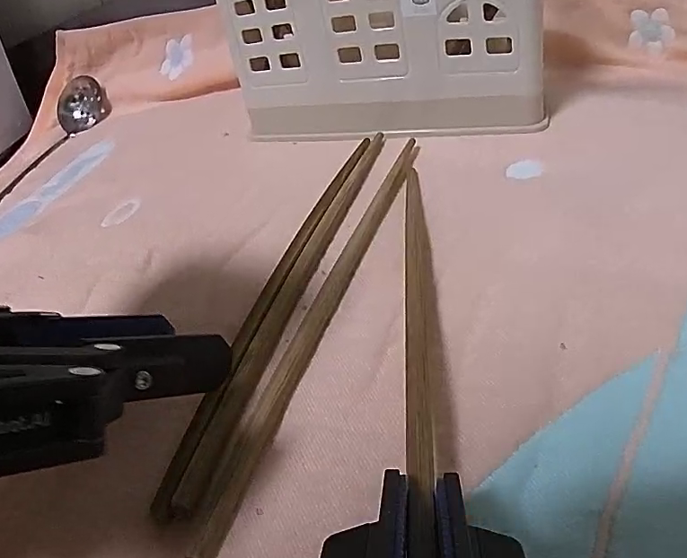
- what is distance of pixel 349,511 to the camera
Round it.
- 14 cm
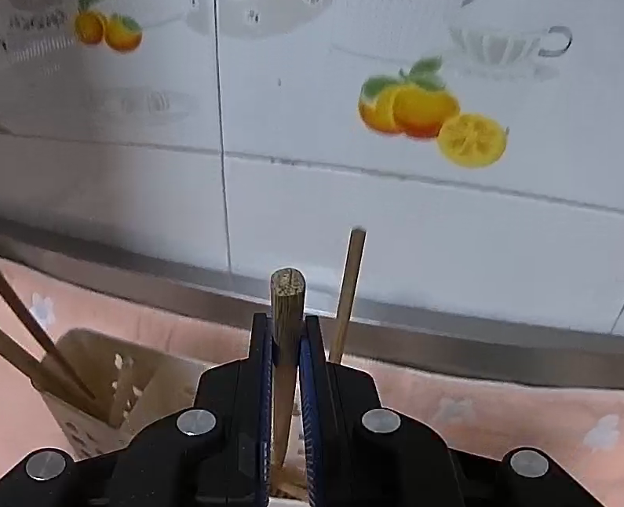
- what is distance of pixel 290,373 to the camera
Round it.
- 12 cm
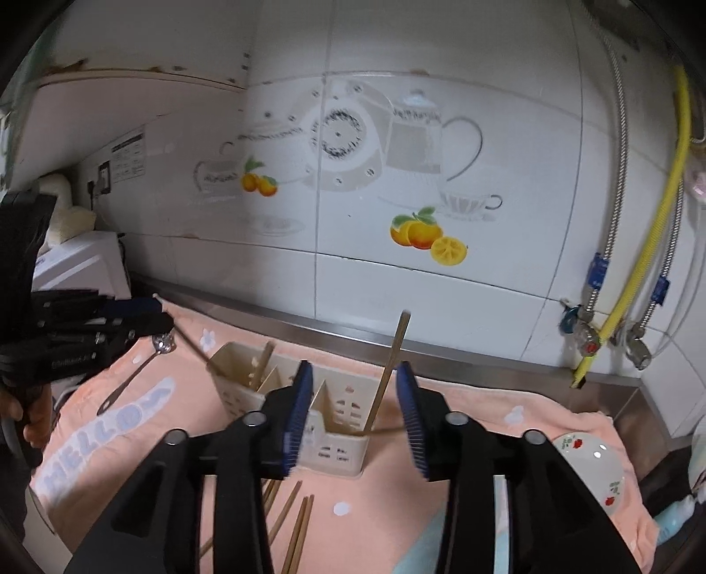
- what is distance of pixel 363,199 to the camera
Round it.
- 32 cm
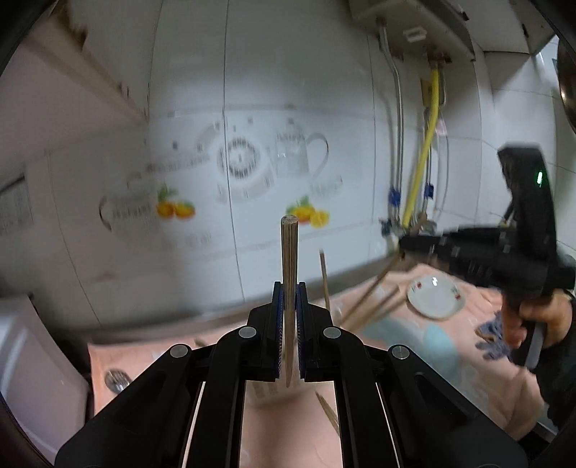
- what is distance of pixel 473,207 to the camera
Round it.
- 51 cm
